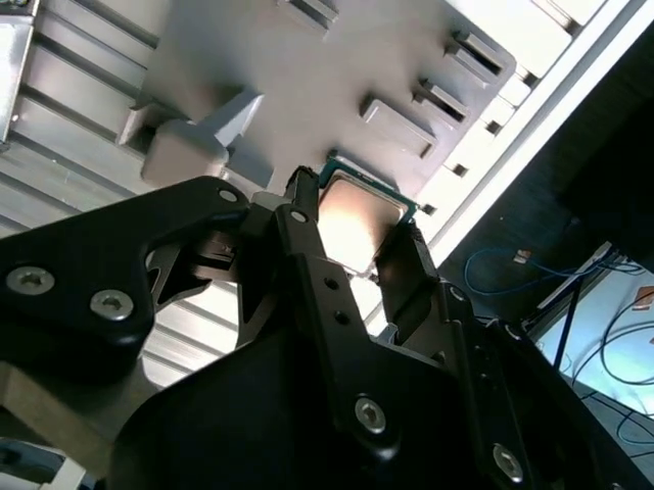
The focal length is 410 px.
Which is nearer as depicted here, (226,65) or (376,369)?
(376,369)

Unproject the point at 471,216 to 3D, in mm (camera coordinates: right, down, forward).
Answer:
(122, -22, 339)

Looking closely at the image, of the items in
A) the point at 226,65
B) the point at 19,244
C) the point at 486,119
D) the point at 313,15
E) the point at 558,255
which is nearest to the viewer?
the point at 19,244

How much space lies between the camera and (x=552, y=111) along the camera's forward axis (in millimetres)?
298

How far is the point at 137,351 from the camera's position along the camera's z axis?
2.58 inches

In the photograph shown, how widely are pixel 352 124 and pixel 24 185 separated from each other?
0.893ft

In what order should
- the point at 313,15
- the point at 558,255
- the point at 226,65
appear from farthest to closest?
the point at 558,255 > the point at 226,65 > the point at 313,15

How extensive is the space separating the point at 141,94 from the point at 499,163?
0.28m

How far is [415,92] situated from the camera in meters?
0.29

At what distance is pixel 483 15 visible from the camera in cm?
26.6

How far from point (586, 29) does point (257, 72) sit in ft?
0.74

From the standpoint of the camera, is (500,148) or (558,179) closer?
(500,148)

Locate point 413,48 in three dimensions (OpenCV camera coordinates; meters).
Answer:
(0.059, -0.132, 0.273)

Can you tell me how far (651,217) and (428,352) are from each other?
1.13 meters

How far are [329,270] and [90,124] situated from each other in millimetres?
295

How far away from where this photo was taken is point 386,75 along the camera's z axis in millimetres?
281

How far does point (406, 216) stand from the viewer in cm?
15.1

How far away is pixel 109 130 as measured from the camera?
12.09 inches

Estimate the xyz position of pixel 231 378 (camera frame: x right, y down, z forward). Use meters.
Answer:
(-0.015, 0.022, 0.065)

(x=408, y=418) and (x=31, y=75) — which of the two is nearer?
(x=408, y=418)

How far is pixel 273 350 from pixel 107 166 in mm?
308

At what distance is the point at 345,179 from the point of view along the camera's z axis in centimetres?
14.3

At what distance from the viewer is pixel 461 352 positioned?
0.297 ft
